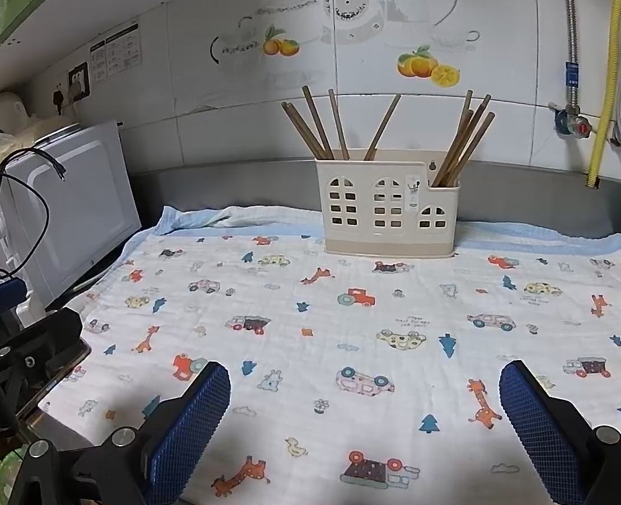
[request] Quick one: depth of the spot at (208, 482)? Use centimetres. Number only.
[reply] 22.1
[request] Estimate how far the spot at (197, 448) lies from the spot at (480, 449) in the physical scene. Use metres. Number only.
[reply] 0.233
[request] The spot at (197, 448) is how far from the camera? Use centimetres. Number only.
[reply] 8.1
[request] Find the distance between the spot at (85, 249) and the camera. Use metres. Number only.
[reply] 0.542
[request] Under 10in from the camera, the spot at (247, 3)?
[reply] no
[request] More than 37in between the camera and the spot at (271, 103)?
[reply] no
